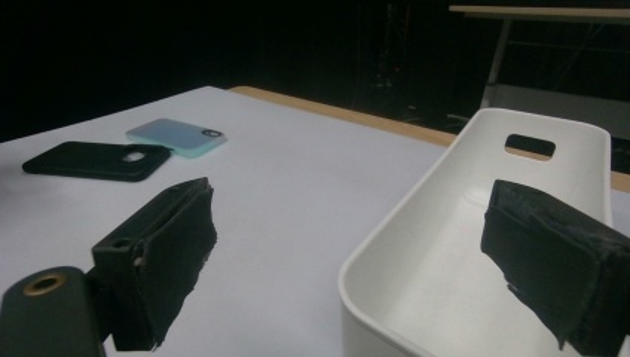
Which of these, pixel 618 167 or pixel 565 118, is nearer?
pixel 565 118

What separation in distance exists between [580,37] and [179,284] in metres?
1.95

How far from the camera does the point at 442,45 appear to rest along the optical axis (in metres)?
1.64

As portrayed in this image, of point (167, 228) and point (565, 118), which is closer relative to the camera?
point (167, 228)

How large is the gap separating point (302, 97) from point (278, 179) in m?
1.36

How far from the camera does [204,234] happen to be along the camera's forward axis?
0.09 meters

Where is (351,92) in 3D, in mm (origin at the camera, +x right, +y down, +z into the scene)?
(184, -421, 1605)

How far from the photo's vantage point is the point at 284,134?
496mm

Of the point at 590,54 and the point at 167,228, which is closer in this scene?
the point at 167,228

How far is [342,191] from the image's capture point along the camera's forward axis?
0.36 meters

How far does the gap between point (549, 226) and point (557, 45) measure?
187.3 centimetres

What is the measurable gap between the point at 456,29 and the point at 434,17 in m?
0.16

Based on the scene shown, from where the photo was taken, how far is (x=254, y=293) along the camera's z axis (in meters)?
0.24

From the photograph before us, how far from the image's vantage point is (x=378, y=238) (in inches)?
6.23

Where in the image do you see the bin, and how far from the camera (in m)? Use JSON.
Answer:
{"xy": [476, 127], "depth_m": 0.293}

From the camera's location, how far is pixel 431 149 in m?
0.45

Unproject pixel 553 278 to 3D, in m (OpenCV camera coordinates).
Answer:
(0.052, 0.022, 0.069)

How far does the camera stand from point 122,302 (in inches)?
2.55
